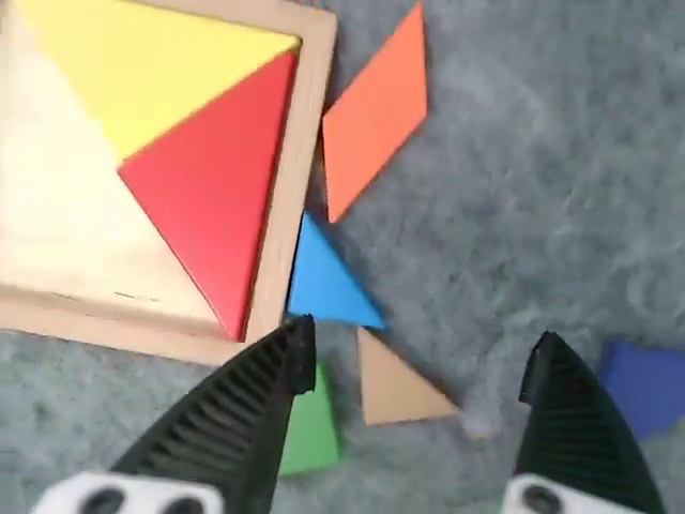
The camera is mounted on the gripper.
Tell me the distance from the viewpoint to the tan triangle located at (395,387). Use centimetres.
Approximately 17.1 cm.

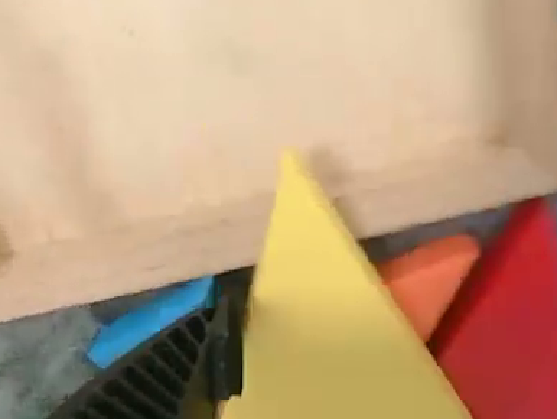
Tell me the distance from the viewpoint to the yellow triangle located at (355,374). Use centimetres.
Approximately 13.1 cm.

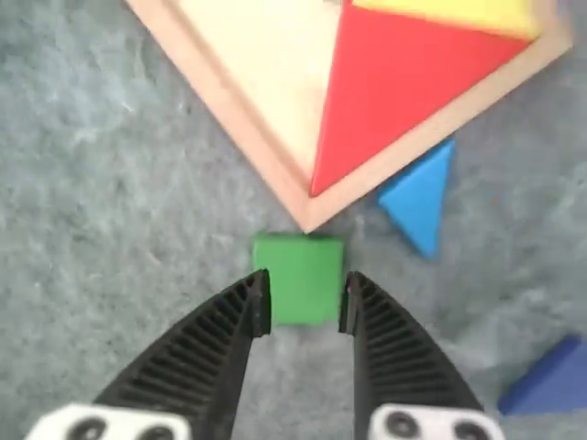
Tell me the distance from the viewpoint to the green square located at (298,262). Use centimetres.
Approximately 16.4 cm.

